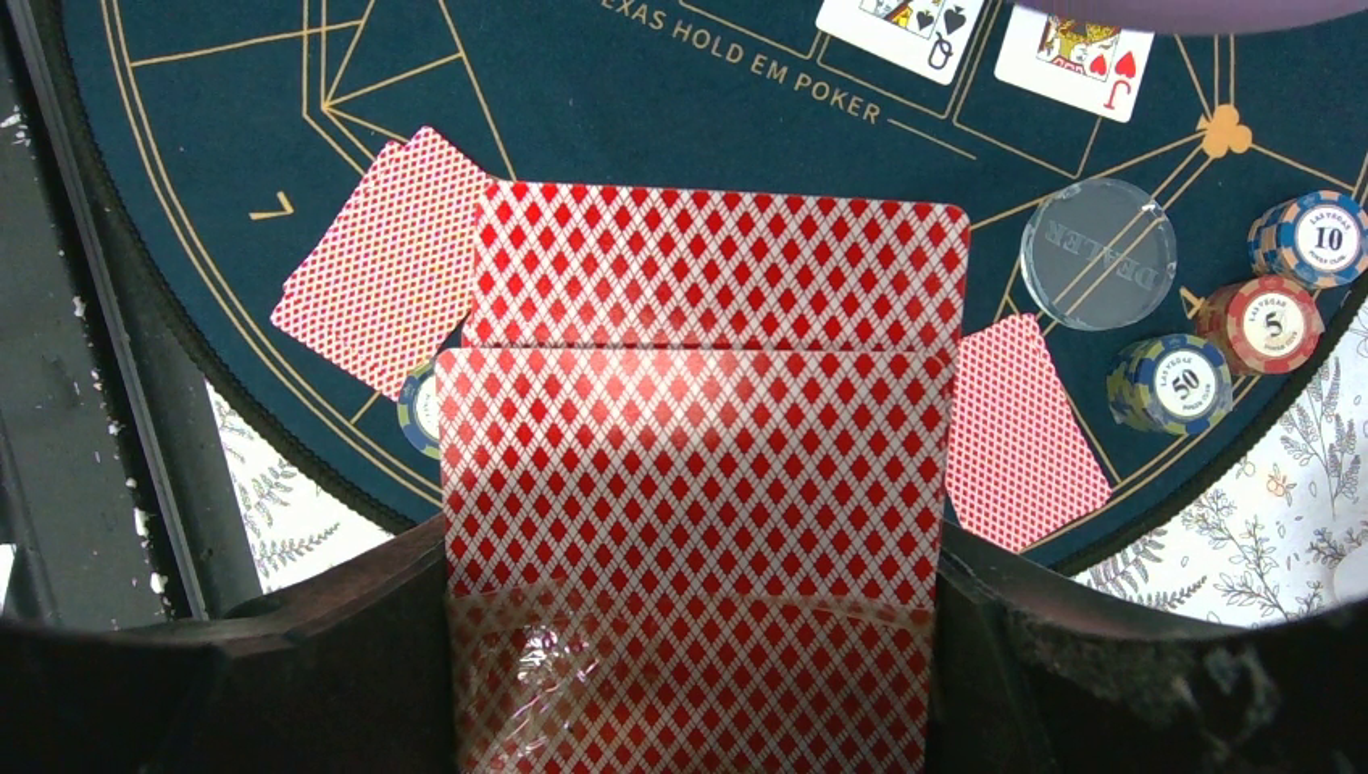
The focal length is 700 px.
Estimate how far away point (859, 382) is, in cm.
8.7
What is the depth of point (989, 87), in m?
0.29
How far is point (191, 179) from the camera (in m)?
0.28
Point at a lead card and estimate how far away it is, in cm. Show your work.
Location: (1070, 60)
Endpoints: (1003, 43), (1141, 79)
Span in pixels = sqrt((1141 - 1003)**2 + (79 - 43)**2) = 143 px
Real span ~ 6.3 cm
Distance from the camera = focal length * real span / span in pixels = 700 * 6.3 / 143 = 30.8 cm
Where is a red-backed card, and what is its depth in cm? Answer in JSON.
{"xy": [1023, 476], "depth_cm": 29.1}
